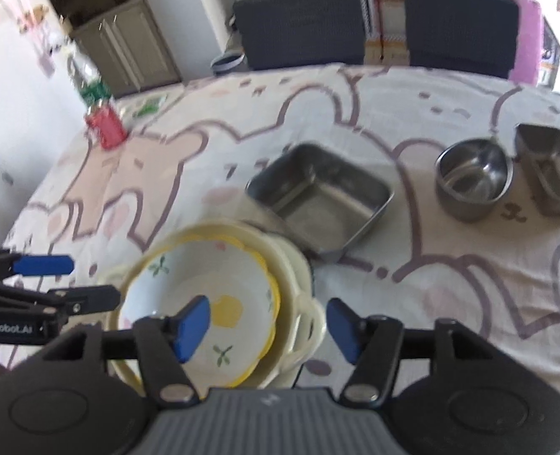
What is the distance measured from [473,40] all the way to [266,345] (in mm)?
1046

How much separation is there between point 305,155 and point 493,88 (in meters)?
0.410

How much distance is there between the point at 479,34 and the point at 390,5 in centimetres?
108.6

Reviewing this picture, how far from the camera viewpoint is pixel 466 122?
15.62 inches

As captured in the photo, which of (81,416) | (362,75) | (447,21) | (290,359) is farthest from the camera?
(447,21)

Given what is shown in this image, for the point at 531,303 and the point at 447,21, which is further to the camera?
the point at 447,21

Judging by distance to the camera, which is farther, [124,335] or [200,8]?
[200,8]

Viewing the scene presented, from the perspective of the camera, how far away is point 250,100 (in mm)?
541

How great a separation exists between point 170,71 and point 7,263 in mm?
2578

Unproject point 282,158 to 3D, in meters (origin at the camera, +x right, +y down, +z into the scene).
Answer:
(0.004, -0.081, 0.358)

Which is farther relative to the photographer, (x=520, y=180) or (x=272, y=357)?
(x=520, y=180)

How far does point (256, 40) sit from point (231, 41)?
59.86 inches

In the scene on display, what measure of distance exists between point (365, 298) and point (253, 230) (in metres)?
0.125

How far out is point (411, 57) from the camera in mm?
876

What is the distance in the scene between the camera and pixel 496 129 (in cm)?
37.7

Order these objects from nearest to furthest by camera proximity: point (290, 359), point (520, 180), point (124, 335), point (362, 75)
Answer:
1. point (124, 335)
2. point (290, 359)
3. point (520, 180)
4. point (362, 75)

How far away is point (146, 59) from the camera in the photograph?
7.160ft

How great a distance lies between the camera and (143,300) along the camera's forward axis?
0.909 ft

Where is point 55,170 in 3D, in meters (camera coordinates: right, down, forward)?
(-0.541, -0.142, 0.601)

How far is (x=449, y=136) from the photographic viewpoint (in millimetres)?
388

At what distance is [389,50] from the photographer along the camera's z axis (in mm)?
1725

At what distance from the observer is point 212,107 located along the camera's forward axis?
559 mm

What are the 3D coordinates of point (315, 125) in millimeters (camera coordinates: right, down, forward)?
(55, -155, 455)
